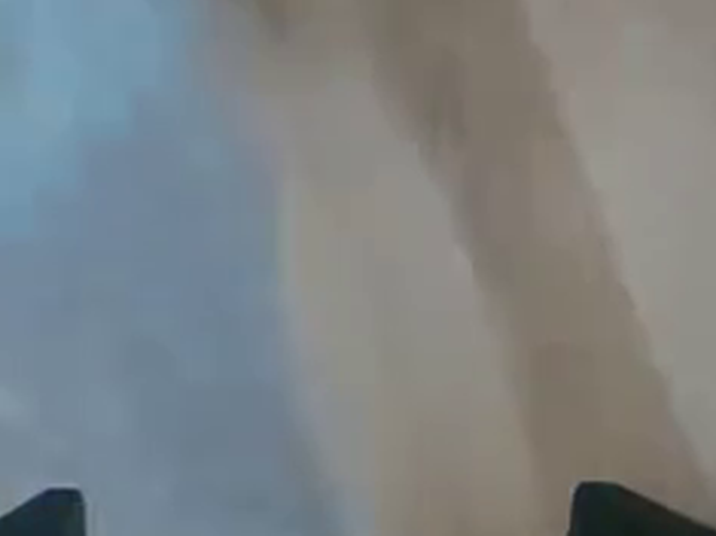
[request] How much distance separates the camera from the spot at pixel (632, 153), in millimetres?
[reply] 277 millimetres
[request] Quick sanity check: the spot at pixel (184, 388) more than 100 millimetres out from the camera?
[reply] yes
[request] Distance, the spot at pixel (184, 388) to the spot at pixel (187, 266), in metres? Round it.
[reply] 0.03 metres
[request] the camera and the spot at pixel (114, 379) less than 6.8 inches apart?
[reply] no
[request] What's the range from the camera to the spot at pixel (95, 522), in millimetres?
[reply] 238 millimetres
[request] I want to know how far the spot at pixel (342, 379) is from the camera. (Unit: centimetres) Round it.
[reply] 25 centimetres
